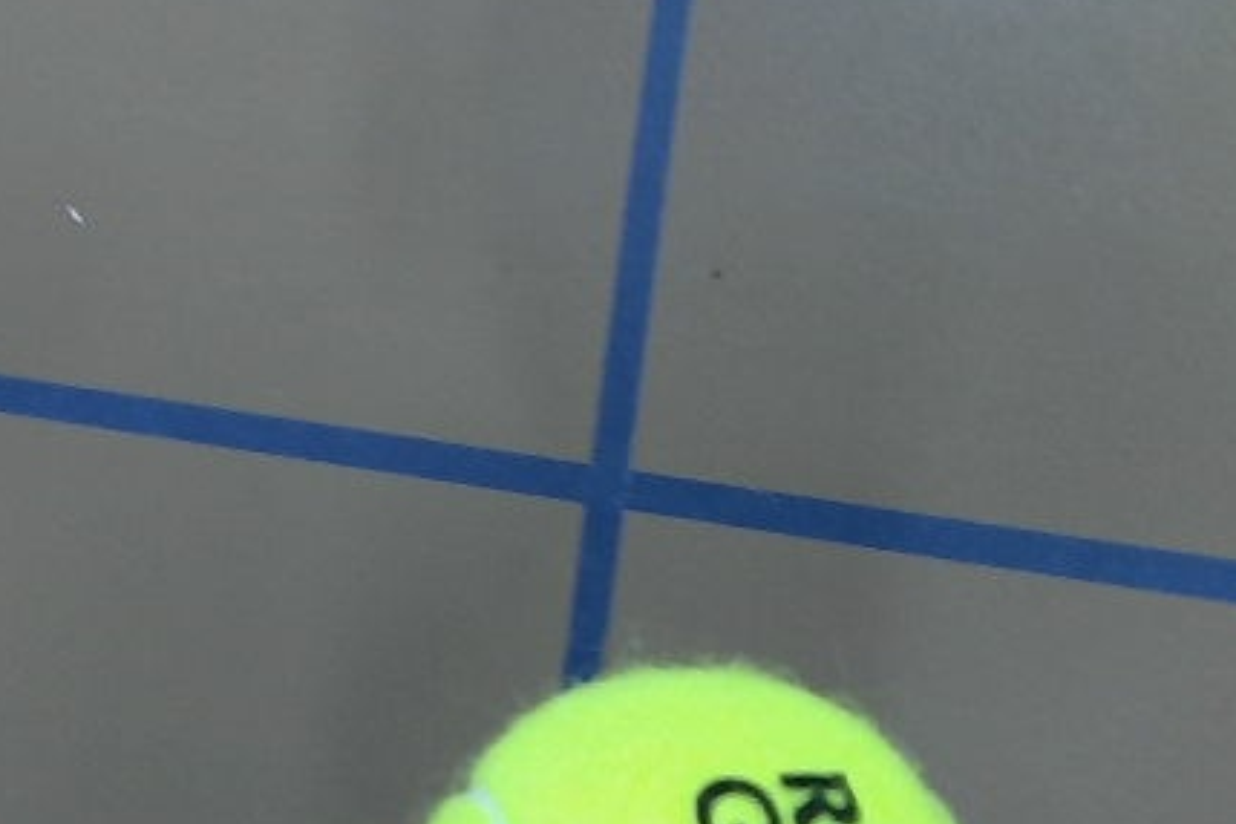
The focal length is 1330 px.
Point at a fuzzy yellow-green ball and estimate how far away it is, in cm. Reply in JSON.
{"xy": [713, 796], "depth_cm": 13.0}
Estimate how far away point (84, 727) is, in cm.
34.9
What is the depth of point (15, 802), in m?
0.35
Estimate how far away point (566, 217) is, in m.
0.35
